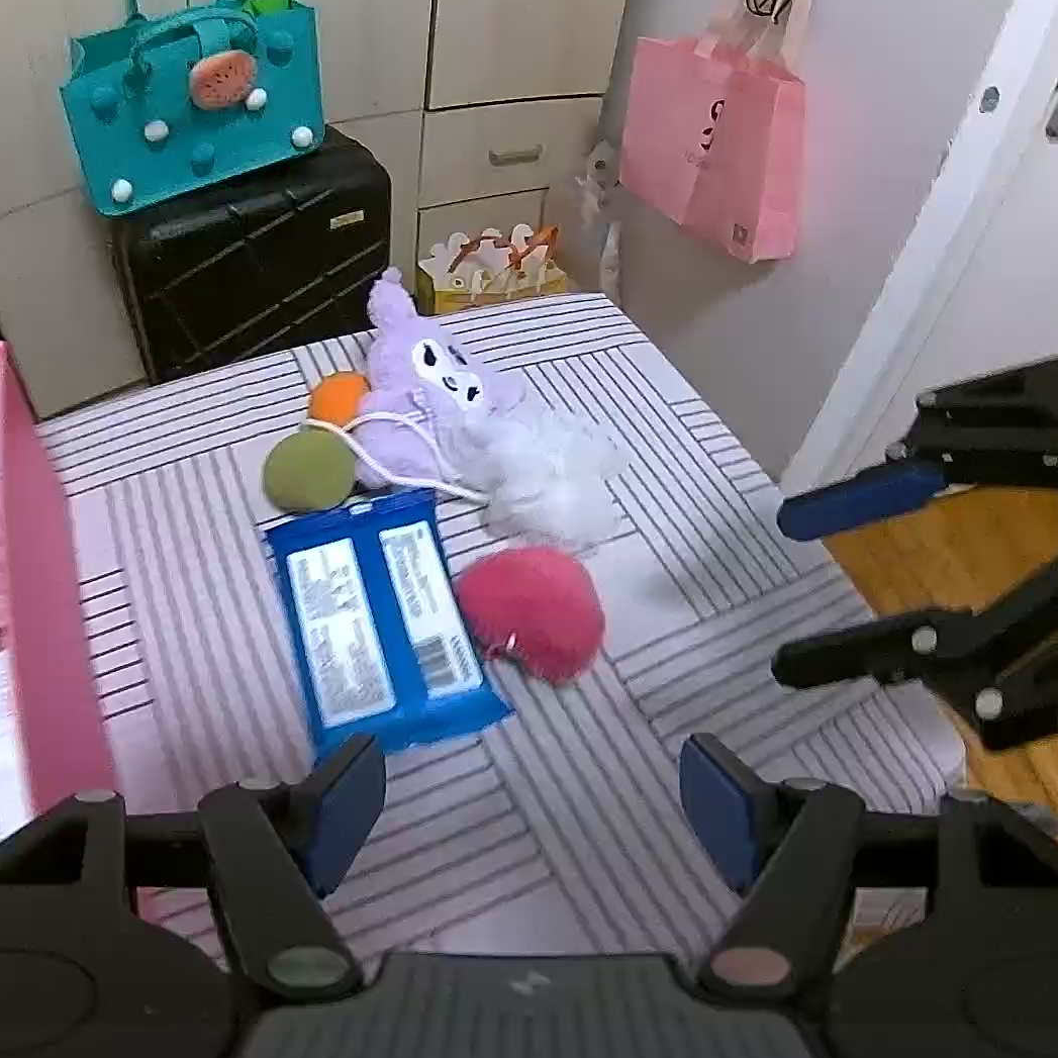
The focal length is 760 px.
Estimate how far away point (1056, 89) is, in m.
0.563
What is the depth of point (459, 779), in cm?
29.4
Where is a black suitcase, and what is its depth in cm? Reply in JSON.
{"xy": [266, 261], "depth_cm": 80.7}
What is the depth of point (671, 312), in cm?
116.2
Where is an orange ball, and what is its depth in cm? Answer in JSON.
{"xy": [333, 402], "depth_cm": 35.6}
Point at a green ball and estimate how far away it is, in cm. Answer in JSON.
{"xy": [311, 466], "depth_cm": 33.3}
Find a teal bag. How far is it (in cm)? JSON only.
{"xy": [182, 101], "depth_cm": 63.1}
